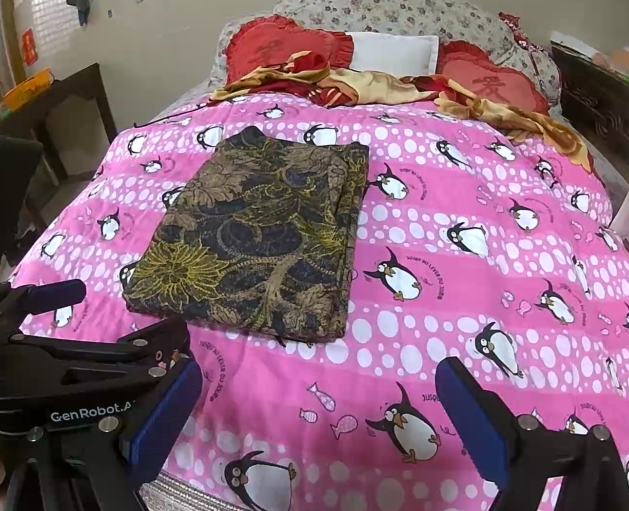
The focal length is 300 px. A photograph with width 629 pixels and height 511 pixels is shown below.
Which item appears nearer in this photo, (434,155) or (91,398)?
(91,398)

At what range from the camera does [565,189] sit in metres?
0.429

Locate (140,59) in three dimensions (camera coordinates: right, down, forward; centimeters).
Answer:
(-97.2, -111.6, 120.0)

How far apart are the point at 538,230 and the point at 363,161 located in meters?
0.245

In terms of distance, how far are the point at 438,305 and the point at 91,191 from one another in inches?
21.77

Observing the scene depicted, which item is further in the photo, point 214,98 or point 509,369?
point 214,98

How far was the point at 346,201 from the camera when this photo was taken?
0.317m

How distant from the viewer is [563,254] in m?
0.270

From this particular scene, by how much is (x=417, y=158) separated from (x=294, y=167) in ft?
0.535

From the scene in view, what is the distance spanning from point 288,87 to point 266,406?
542 millimetres

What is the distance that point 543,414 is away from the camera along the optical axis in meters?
0.174

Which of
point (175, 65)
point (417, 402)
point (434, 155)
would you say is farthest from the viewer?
point (175, 65)

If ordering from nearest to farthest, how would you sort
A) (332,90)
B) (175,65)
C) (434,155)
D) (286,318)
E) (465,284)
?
1. (286,318)
2. (465,284)
3. (434,155)
4. (332,90)
5. (175,65)

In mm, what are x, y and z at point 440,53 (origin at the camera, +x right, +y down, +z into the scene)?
(418, -695, 784)

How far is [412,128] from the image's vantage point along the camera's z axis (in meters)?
0.391

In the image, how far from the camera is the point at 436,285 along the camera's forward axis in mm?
267

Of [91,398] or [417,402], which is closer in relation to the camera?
[91,398]

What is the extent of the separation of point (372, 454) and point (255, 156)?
374 millimetres

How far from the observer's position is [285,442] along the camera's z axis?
18.0 centimetres

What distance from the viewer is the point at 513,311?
9.93 inches

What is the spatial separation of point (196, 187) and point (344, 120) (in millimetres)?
238

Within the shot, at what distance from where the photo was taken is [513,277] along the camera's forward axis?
281 mm

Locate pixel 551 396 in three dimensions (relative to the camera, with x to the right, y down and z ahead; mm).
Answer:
(215, 123, 185)
